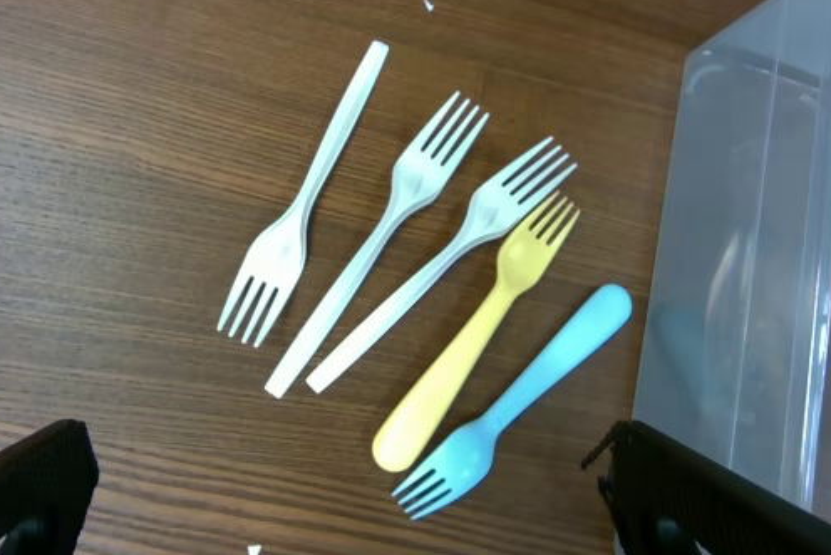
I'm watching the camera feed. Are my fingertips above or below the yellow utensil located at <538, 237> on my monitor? Below
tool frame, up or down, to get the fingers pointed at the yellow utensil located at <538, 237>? Down
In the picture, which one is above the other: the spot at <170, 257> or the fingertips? The spot at <170, 257>
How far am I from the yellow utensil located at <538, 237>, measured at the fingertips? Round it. 21 centimetres
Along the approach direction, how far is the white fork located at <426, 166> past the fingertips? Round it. 20 centimetres
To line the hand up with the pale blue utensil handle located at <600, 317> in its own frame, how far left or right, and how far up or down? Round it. Right: 13 centimetres; down: 8 centimetres
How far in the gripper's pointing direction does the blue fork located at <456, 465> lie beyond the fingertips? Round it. 11 centimetres
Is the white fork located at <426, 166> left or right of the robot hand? Right
